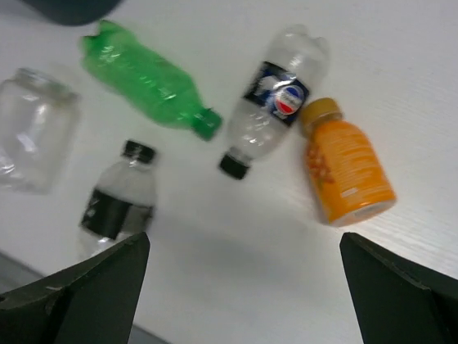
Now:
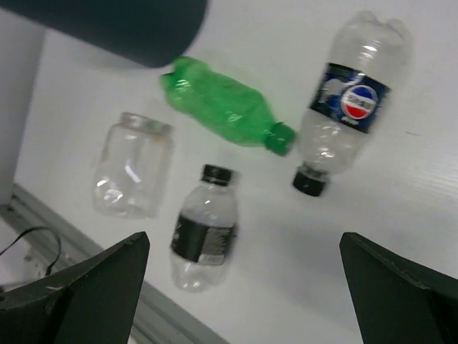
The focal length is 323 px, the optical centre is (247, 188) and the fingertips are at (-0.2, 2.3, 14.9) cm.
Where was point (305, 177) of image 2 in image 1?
[232, 160]
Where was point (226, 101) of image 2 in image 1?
[155, 77]
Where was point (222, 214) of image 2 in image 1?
[143, 192]
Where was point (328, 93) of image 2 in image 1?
[263, 88]
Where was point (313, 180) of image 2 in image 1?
[239, 164]
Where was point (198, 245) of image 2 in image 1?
[117, 222]
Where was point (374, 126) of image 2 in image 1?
[294, 124]
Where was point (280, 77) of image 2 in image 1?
[209, 66]
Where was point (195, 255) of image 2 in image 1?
[112, 233]
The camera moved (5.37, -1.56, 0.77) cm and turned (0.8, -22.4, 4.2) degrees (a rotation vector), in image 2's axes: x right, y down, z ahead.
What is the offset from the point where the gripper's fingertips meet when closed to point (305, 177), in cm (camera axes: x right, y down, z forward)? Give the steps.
Same point in image 1: (232, 160)
Lens distortion: small
Without the rotation = (232, 160) rotated by (-0.8, 22.4, -4.2) degrees = (361, 159)
Shift in x = 361 - 305 = 56 px
Pixels from centre = 361 - 247 = 114 px
Depth = (focal length × move right - pixels from centre × move ahead) / shift = (323 × 5.37 - 114 × 0.77) / 56 = (1734.51 - 87.78) / 56 = 1646.73 / 56 = 29.4 cm
Right of the camera = (x - centre x) × depth / focal length = (305 - 247) × 29.4 / 323 = 5.3 cm
Down from the camera = (y - centre y) × depth / focal length = (177 - 188) × 29.4 / 323 = -1.0 cm
From the fingertips = (right, down, depth) - fingertips = (5.3, -1.0, 29.4) - (-0.2, 2.3, 14.9) = (5.5, -3.3, 14.5) cm
Between the fingers? no
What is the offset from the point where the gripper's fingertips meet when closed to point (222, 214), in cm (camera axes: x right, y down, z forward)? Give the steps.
Same point in image 1: (143, 192)
Lens distortion: small
Without the rotation = (143, 192) rotated by (-0.8, 22.4, -4.2) degrees = (273, 199)
Shift in x = 273 - 222 = 51 px
Pixels from centre = 273 - 247 = 26 px
Depth = (focal length × move right - pixels from centre × move ahead) / shift = (323 × 5.37 - 26 × 0.77) / 51 = (1734.51 - 20.02) / 51 = 1714.49 / 51 = 33.6 cm
Right of the camera = (x - centre x) × depth / focal length = (222 - 247) × 33.6 / 323 = -2.6 cm
Down from the camera = (y - centre y) × depth / focal length = (214 - 188) × 33.6 / 323 = 2.7 cm
From the fingertips = (right, down, depth) - fingertips = (-2.6, 2.7, 33.6) - (-0.2, 2.3, 14.9) = (-2.4, 0.4, 18.7) cm
Between the fingers? no
